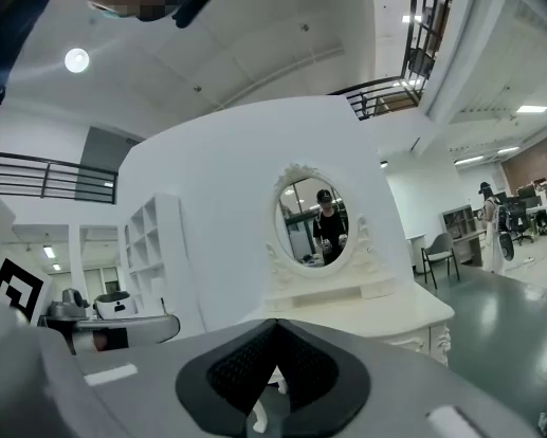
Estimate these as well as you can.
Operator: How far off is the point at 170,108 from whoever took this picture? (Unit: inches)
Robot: Somewhere near 143.3in.
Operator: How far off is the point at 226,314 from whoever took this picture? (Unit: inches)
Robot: Somewhere near 43.8in.
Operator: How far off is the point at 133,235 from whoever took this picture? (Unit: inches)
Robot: Somewhere near 58.6in.
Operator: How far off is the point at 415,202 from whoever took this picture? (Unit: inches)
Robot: Somewhere near 105.0in.
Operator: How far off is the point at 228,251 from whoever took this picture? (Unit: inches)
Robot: Somewhere near 45.5in.
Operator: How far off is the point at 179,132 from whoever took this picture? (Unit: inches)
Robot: Somewhere near 63.5in.
